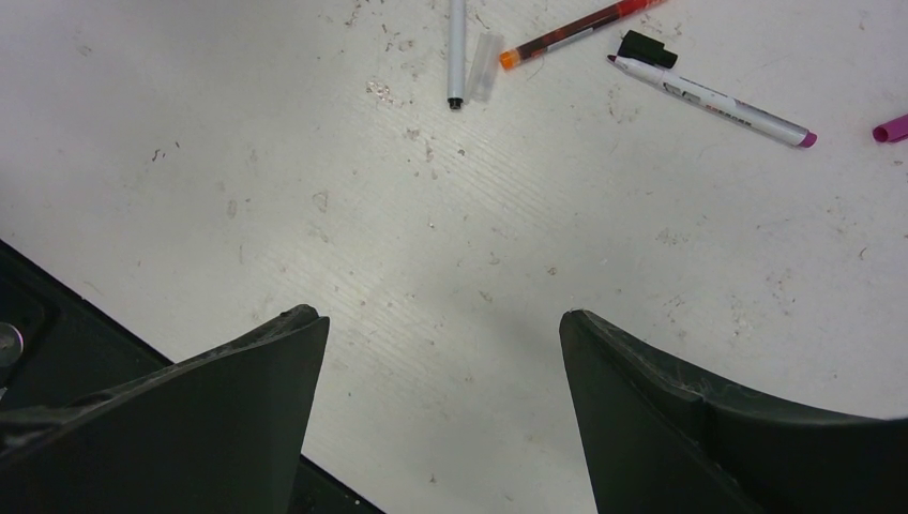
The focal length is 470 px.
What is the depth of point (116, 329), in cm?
30.9
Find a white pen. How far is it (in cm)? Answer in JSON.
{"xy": [705, 96], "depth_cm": 27.8}
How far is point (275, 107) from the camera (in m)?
0.299
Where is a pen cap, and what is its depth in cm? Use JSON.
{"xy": [489, 47], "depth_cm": 28.4}
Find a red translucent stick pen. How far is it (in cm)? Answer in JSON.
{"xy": [578, 29], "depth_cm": 28.1}
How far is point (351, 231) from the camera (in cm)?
29.9
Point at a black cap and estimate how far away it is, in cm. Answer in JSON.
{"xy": [641, 48], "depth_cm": 27.8}
